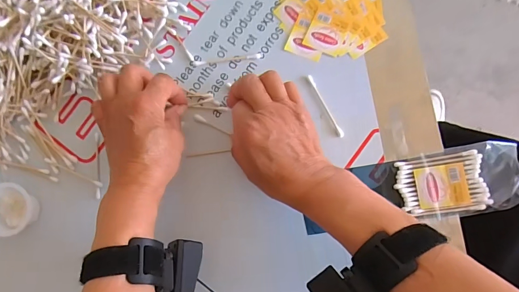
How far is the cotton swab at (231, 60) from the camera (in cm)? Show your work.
Endpoints: (192, 64), (263, 55)
Actual size ≈ 7.9 cm
Apparent size = √((263 - 192)² + (64 - 55)²) = 72 px
Focal length ≈ 340 px
Depth = focal length · actual size / apparent size = 340 · 7.9 / 72 = 37.3 cm
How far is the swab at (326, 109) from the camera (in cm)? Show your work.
Endpoints: (307, 75), (342, 138)
Actual size ≈ 7.5 cm
Apparent size = √((342 - 307)² + (138 - 75)²) = 72 px
Depth = focal length · actual size / apparent size = 340 · 7.5 / 72 = 35.4 cm
